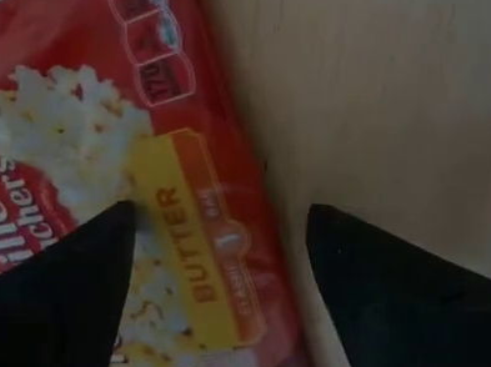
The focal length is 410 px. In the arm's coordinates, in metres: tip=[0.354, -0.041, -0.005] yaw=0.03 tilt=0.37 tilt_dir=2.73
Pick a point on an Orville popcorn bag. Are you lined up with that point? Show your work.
Orville popcorn bag: at (64, 97)
Going straight down, the gripper lands at: (228, 223)
Error right in the image ≈ -0.044 m
Error up in the image ≈ 0.033 m
Image right, in the arm's axes = (cos(yaw), sin(yaw)) = (cos(0.03), sin(0.03)) = (1.000, 0.030)
Image up, in the arm's axes = (-sin(yaw), cos(yaw)) = (-0.030, 1.000)
Move = error right · image right + error up · image up = -0.044 · (1.000, 0.030) + 0.033 · (-0.030, 1.000) = (-0.045, 0.032) m
Goal = tip + move = (0.354, -0.041) + (-0.045, 0.032) = (0.309, -0.009) m
Distance to move = √((-0.045)² + 0.032²) = 0.055 m
Lined up (within 0.02 m)? 0.055 ≥ 0.02, so no
